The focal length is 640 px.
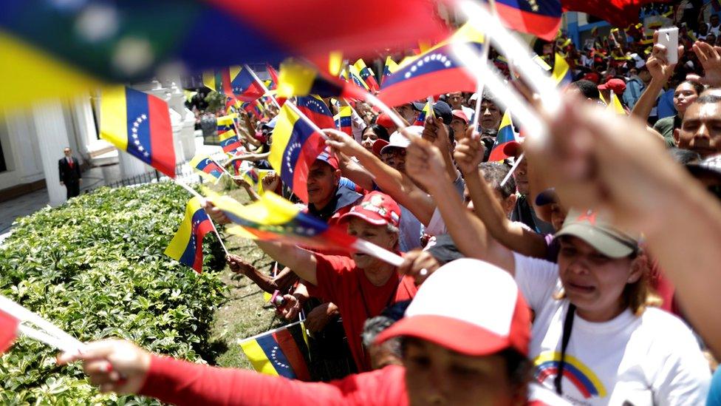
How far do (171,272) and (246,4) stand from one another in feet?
14.7

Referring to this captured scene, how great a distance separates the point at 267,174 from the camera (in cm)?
536

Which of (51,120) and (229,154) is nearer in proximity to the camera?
(229,154)

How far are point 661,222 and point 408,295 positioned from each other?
165cm

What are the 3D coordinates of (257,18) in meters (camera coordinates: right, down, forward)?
(-0.21, -0.38, 1.30)

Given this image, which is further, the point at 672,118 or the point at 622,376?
the point at 672,118

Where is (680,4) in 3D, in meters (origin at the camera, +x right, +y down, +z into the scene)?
(5.92, -3.67, 11.80)

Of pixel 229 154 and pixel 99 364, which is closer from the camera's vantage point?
pixel 99 364

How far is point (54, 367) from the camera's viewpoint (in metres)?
3.31

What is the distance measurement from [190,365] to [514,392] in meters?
0.79

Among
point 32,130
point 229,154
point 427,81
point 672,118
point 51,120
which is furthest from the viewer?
point 32,130

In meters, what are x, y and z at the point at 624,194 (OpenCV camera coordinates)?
(0.33, -0.01, 0.80)

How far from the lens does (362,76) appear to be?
26.7ft

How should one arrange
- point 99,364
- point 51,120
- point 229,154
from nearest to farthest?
point 99,364
point 229,154
point 51,120

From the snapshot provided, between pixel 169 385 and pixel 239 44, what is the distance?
820 mm

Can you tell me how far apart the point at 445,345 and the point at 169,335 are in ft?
10.1

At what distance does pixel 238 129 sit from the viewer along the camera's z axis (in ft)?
33.4

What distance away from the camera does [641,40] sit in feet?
39.9

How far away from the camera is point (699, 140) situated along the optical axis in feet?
10.5

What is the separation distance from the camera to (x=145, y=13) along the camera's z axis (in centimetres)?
114

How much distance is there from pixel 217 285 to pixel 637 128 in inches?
228

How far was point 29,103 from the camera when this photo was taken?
45.3 inches

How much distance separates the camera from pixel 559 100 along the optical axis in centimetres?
90
